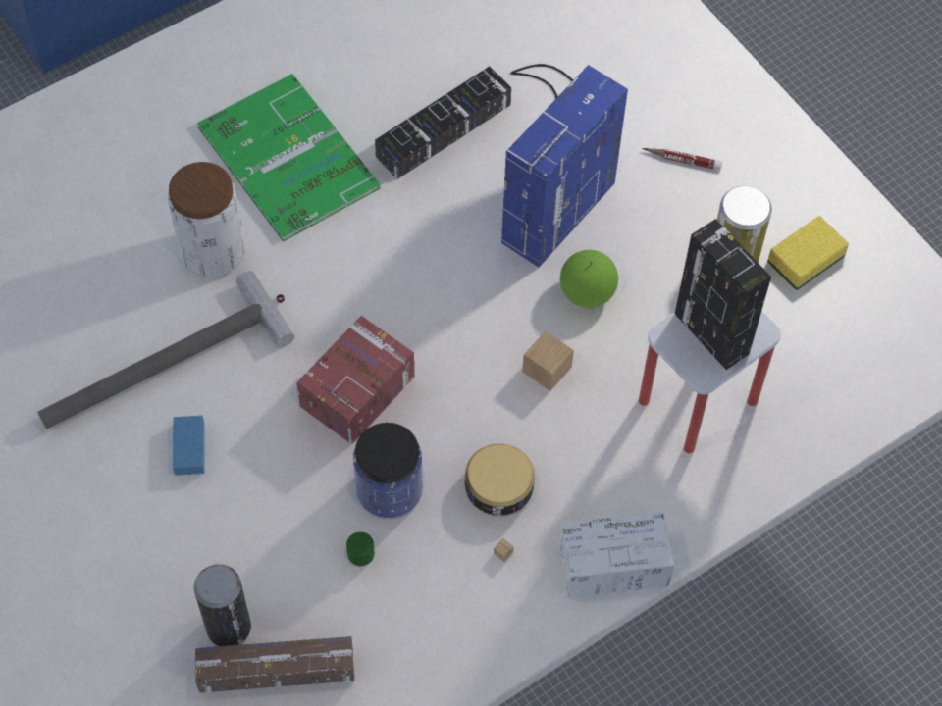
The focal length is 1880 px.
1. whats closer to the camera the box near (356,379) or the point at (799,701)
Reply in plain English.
Closer: the box near (356,379)
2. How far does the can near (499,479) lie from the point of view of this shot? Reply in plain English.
I'd estimate 2.28 meters.
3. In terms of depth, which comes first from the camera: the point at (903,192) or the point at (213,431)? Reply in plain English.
I'd say the point at (213,431).
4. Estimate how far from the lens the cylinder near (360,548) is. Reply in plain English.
2.24 meters, roughly.
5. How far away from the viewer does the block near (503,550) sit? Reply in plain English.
About 2.25 meters.
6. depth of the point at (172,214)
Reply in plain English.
Its depth is about 2.36 meters.
